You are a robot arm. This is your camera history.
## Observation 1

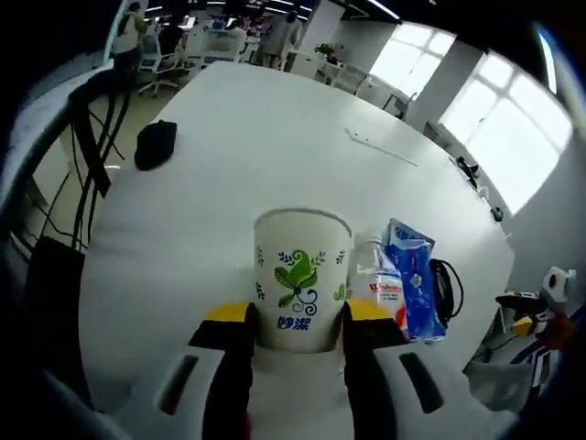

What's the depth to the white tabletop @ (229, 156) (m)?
Around 0.261 metres
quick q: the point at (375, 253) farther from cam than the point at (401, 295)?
Yes
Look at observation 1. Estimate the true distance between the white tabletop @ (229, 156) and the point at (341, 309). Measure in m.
Around 0.249 metres
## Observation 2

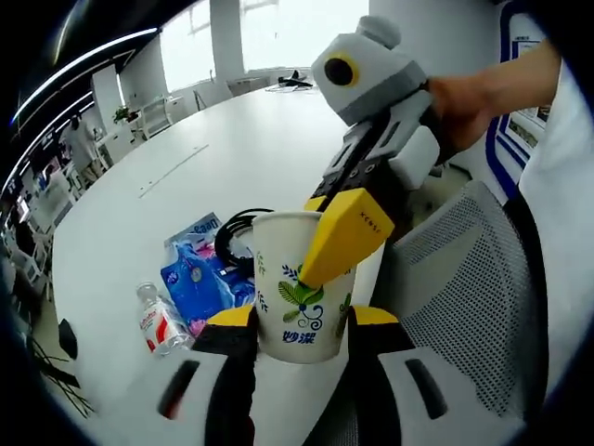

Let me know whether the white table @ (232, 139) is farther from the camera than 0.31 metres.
Yes
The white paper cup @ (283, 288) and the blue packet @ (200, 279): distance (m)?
Around 0.174 metres
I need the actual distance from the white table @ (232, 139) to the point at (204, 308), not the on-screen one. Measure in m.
Around 0.533 metres
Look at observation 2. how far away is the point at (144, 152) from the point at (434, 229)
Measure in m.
Around 1.019 metres
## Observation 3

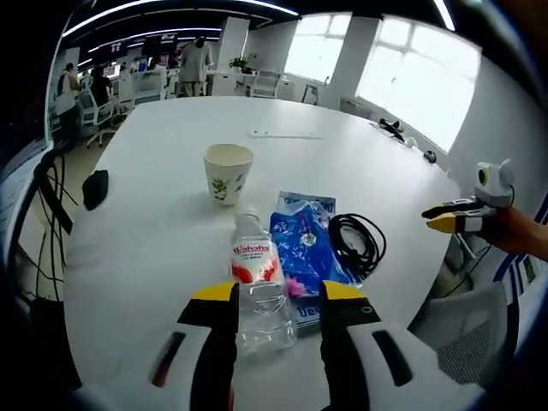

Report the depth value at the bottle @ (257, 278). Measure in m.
Around 0.152 metres
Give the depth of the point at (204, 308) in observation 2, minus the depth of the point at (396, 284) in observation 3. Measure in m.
-0.044 metres
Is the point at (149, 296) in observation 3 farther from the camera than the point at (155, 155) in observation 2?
No
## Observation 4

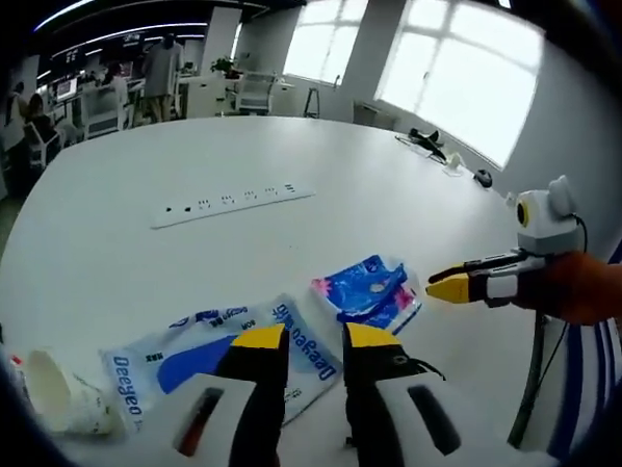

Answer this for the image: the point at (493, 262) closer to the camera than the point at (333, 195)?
Yes
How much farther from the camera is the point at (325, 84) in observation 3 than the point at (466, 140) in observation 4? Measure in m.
1.136 metres
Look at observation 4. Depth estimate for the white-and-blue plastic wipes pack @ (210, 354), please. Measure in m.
Around 0.161 metres
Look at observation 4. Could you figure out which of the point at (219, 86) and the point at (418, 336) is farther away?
The point at (219, 86)
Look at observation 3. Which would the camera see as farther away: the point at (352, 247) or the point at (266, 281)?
The point at (352, 247)
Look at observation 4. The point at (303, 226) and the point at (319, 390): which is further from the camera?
The point at (303, 226)
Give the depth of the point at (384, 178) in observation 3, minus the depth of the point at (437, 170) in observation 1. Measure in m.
-0.158 metres
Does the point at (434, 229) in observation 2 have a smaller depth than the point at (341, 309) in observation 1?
No
